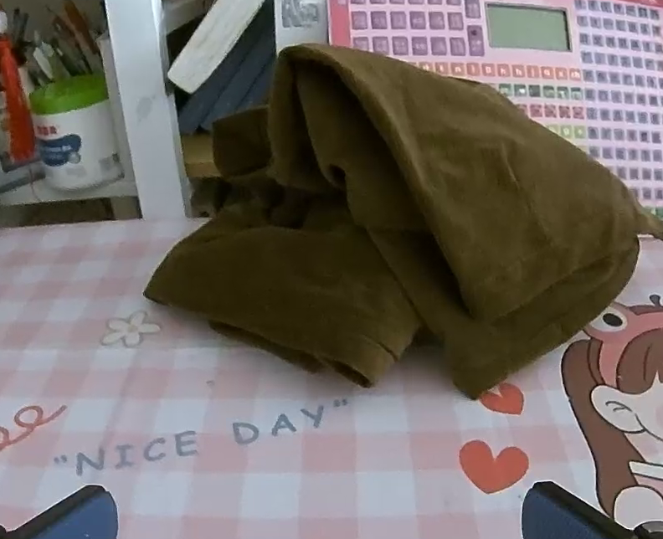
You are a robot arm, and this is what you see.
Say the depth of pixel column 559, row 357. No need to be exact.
about 34 cm
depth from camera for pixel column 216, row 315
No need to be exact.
about 36 cm
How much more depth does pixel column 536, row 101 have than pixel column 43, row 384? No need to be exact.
about 12 cm
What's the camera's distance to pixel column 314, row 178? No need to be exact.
about 33 cm
